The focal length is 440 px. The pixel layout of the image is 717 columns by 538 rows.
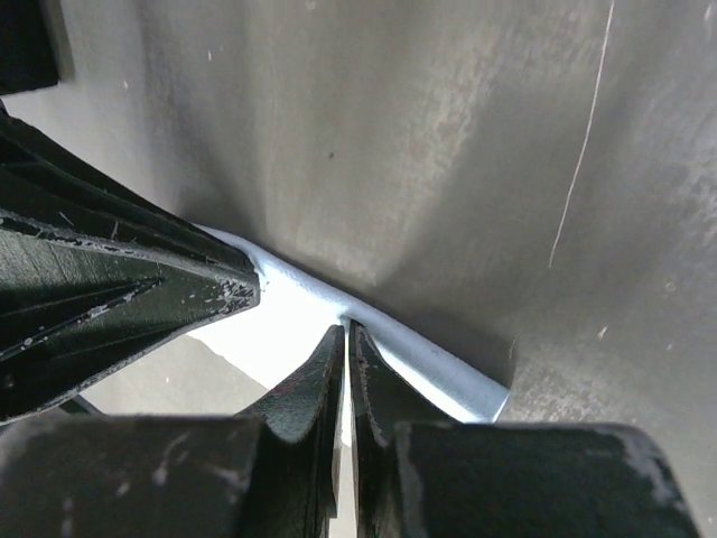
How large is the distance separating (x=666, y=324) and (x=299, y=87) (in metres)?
0.109

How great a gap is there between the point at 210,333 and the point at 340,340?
3.65 inches

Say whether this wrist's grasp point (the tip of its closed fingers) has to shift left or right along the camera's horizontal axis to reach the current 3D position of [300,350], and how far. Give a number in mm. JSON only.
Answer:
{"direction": "left", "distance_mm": 19}

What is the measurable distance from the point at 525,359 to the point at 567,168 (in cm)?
5.5

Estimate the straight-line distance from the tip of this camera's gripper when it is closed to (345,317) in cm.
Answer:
0.6

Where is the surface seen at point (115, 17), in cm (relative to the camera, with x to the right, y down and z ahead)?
(-7.8, -8.3, 14.0)

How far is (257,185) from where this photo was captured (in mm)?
144

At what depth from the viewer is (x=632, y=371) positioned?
0.110m

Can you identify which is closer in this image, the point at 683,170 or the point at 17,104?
the point at 683,170

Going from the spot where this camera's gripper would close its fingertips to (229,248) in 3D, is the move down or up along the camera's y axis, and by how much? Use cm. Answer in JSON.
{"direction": "up", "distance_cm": 2.8}

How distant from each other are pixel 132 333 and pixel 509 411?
0.118 metres

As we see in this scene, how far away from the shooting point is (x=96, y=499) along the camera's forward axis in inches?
1.21

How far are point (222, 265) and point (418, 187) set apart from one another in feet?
0.218

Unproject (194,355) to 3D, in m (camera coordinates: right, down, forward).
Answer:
(-0.082, 0.041, 0.218)

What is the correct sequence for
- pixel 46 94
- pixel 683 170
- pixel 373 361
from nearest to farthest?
pixel 683 170
pixel 373 361
pixel 46 94

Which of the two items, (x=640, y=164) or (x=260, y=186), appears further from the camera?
(x=260, y=186)

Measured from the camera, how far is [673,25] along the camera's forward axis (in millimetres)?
77

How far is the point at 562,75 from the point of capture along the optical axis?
89mm

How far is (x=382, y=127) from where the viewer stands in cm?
11.3

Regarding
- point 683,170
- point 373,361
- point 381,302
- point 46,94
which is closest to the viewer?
point 683,170

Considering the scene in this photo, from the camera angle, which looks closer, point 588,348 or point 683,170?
point 683,170

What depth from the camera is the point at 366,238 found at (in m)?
0.132

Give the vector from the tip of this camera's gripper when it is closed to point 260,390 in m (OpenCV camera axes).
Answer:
(-0.041, 0.034, 0.053)

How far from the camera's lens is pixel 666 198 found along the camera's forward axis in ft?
0.294

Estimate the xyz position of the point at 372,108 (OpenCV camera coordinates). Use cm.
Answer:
(0.4, -4.2, 11.2)

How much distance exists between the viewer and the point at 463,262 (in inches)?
4.71

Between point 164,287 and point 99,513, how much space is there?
0.346 feet
